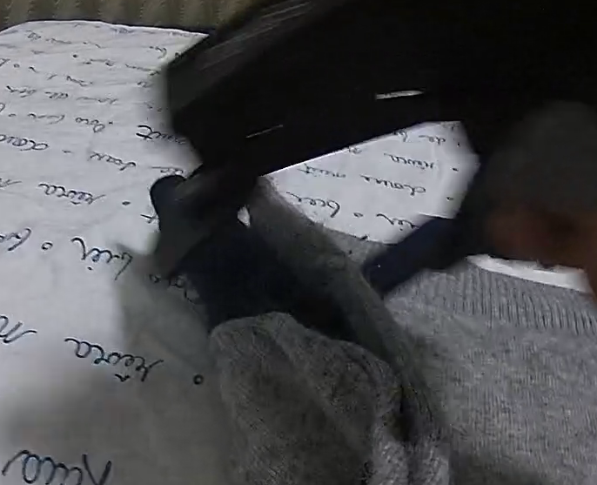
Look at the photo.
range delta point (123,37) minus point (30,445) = 54.5 centimetres
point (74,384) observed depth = 23.0 centimetres
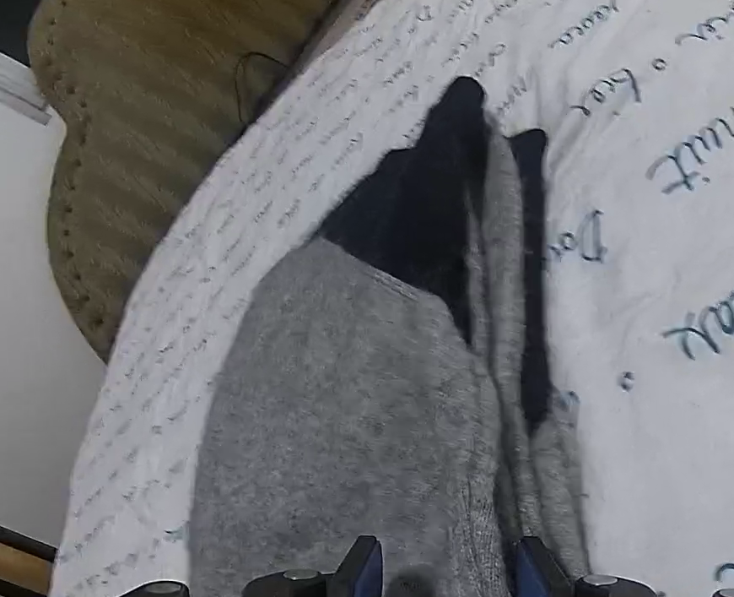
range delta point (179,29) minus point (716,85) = 98.1 centimetres
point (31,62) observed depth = 106.7 centimetres
